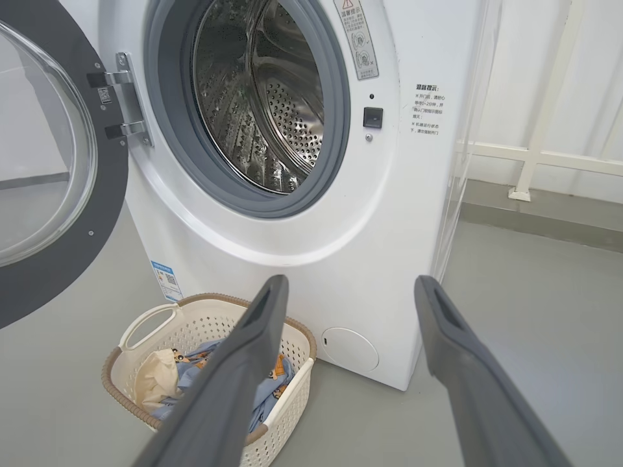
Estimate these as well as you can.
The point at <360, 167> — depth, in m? 0.386 metres, roughly.
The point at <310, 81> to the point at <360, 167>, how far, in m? Estimated: 0.415 metres.
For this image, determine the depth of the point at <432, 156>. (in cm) Roughly 32.1 centimetres.
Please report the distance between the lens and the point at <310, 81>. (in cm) The point at <310, 81> sits about 70.8 centimetres away.
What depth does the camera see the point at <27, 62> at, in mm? I'd estimate 401 millimetres.
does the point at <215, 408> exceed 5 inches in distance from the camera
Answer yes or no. No.
